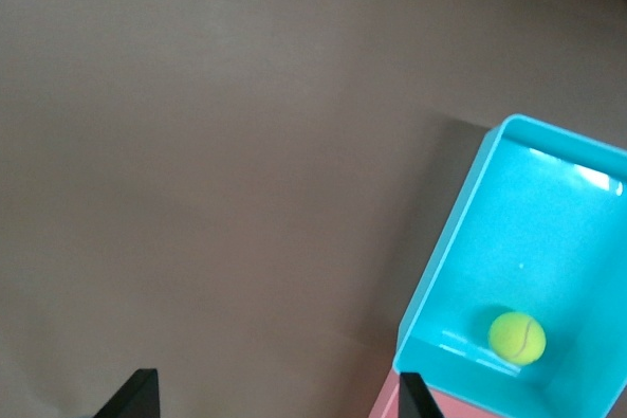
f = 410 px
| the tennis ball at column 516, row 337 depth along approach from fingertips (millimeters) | 321 |
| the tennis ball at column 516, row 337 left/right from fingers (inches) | 11 to the right |
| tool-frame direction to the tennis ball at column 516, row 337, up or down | down |
